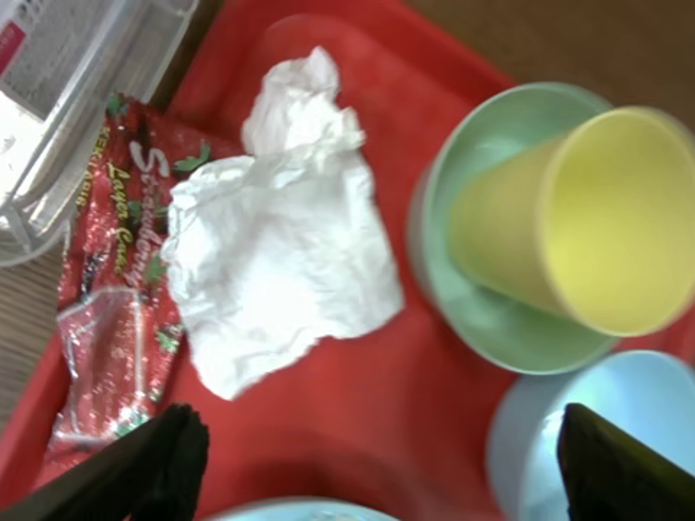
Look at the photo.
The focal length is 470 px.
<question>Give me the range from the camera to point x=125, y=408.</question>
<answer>18.4 cm</answer>
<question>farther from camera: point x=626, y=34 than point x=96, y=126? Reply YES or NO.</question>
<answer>YES</answer>
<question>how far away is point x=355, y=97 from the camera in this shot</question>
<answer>21.3 cm</answer>
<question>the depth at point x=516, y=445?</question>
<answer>20.1 cm</answer>
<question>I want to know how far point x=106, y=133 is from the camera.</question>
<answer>16.0 cm</answer>
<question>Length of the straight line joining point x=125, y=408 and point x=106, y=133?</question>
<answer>10.1 cm</answer>
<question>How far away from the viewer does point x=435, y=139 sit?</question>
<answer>22.4 cm</answer>
